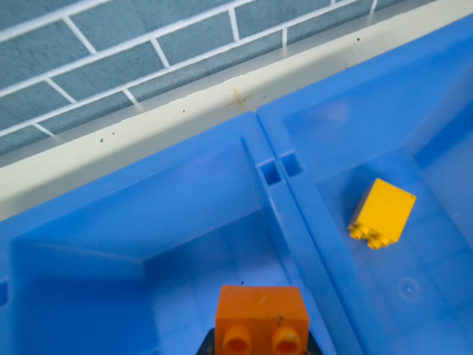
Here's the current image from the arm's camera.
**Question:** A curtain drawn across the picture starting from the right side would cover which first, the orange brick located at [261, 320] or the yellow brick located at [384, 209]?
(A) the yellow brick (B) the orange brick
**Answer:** (A) the yellow brick

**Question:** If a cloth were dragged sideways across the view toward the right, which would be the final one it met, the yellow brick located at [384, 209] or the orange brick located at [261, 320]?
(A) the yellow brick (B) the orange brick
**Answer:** (A) the yellow brick

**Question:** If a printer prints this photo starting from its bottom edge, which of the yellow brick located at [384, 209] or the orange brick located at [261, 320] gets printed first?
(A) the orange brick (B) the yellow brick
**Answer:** (A) the orange brick

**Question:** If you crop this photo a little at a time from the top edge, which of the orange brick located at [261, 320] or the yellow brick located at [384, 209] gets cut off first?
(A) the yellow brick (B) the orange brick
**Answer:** (A) the yellow brick

